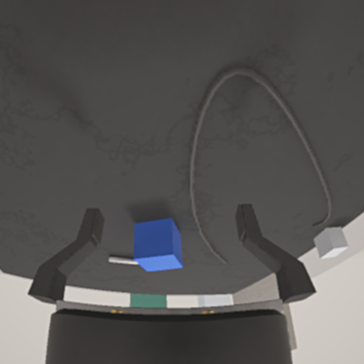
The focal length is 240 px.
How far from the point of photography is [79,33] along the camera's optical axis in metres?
0.091

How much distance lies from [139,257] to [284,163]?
0.474 ft

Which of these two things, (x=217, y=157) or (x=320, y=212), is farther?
(x=320, y=212)

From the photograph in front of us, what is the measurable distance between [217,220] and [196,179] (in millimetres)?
69

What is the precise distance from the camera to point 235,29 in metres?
0.095

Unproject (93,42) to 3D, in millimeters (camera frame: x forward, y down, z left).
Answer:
(96, -67, 42)

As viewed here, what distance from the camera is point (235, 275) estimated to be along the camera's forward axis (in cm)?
39.4

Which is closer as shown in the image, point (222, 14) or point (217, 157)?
point (222, 14)

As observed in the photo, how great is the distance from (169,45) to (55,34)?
0.056 metres

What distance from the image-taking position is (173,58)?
0.107 meters

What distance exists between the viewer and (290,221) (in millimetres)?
248

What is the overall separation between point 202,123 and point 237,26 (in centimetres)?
6.1

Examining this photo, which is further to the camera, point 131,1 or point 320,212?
point 320,212

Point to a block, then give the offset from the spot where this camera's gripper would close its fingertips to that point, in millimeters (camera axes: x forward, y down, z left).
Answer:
(157, 244), offset (71, 38, 14)

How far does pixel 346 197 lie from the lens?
8.70 inches

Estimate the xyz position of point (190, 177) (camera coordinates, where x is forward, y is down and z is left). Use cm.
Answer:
(17.4, -0.3, -0.6)

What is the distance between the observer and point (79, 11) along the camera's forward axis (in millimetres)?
82

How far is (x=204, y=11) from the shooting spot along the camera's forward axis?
8.8cm
